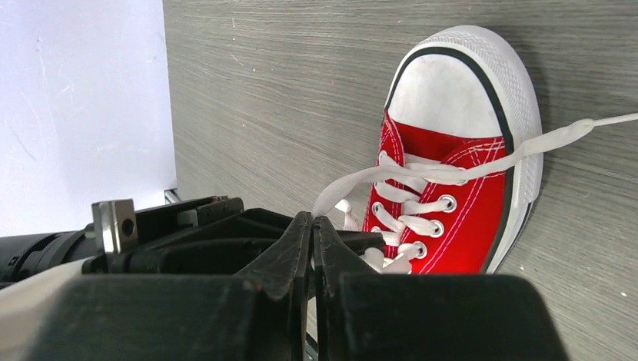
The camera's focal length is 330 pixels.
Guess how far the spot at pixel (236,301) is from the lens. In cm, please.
3.3 centimeters.
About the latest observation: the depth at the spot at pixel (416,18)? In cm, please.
21.7 centimeters.
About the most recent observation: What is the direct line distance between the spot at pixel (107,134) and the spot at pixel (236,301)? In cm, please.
71.2 centimeters.
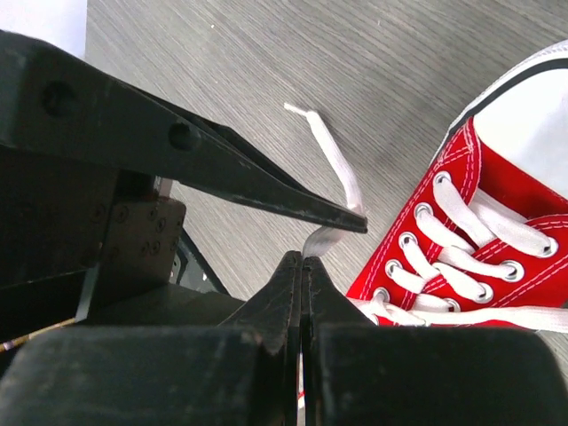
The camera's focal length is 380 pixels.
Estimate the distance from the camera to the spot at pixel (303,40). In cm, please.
26.2 centimeters.
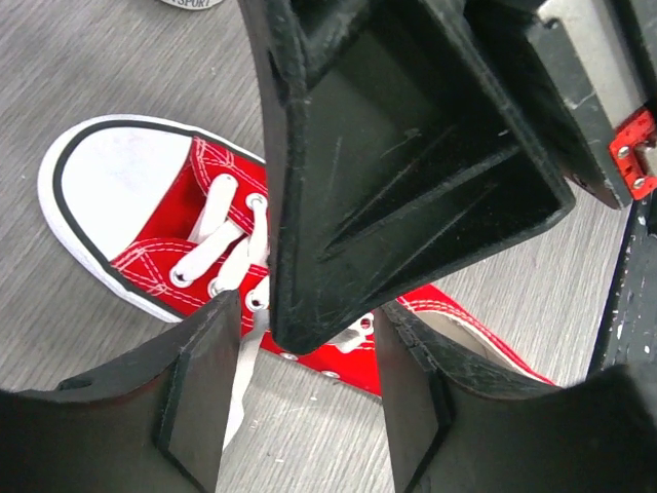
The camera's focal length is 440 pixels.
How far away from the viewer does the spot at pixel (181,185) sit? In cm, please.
19.2 centimeters.
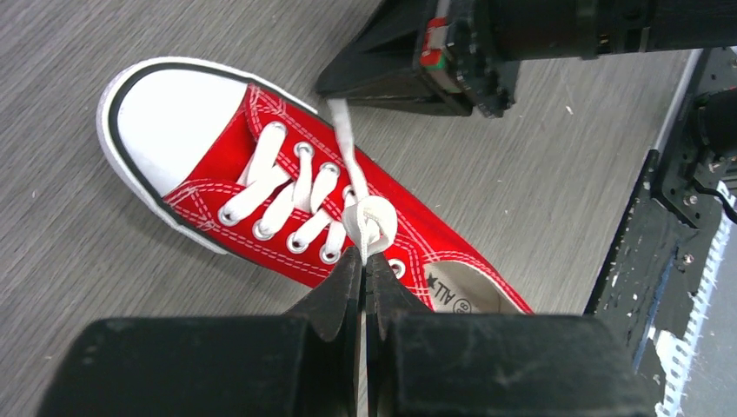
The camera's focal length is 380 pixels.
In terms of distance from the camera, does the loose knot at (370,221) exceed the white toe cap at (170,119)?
No.
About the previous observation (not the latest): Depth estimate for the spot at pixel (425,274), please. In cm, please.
10.9 centimeters.
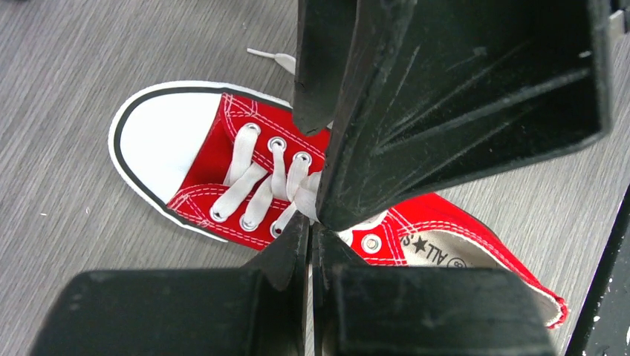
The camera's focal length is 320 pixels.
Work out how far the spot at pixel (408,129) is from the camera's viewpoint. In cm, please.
8.2 centimeters.
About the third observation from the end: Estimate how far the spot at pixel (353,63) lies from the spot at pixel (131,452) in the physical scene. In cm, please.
7.0 centimeters.
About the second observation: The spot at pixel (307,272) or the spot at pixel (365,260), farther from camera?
The spot at pixel (365,260).
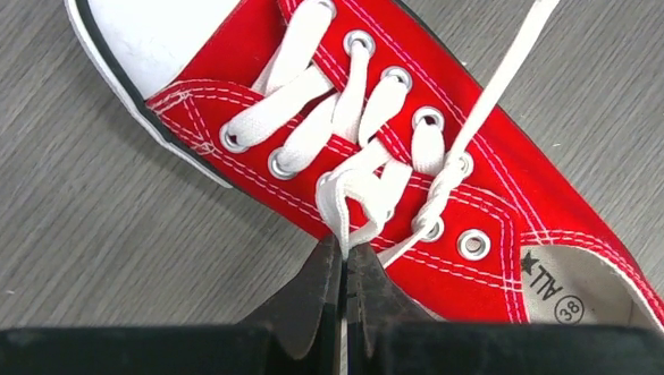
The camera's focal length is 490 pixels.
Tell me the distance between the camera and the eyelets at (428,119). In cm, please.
15.0 centimeters.
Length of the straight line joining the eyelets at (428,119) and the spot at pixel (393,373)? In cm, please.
12.5 centimeters.
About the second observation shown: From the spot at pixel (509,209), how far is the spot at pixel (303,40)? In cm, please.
17.9 centimeters.
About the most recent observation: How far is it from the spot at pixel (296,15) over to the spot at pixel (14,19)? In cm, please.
10.7 centimeters.
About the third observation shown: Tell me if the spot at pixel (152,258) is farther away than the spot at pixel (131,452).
Yes.
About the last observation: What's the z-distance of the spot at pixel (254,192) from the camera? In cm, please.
15.7 centimeters.
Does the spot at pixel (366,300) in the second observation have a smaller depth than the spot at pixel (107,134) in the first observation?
Yes.
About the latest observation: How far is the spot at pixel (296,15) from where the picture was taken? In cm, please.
14.6 centimeters.
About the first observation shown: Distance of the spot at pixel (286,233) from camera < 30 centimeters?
Yes.
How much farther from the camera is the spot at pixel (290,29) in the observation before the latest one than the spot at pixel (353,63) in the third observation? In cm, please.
14.4 centimeters.
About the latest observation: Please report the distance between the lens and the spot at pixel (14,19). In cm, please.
17.6 centimeters.
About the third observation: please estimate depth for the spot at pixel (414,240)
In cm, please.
10.9 centimeters.
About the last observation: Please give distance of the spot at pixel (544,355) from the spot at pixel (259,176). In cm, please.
12.4 centimeters.
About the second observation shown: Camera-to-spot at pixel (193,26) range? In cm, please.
35.1 centimeters.
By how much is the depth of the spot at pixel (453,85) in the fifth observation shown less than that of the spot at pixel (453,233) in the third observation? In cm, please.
3.1 centimeters.
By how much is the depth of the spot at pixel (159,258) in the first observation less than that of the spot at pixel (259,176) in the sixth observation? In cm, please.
4.4 centimeters.
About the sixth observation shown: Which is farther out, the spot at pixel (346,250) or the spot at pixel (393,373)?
The spot at pixel (346,250).
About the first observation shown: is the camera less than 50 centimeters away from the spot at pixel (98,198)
No.
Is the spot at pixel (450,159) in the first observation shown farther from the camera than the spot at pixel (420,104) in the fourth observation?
No.
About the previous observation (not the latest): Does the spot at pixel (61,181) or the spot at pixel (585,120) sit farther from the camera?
The spot at pixel (61,181).
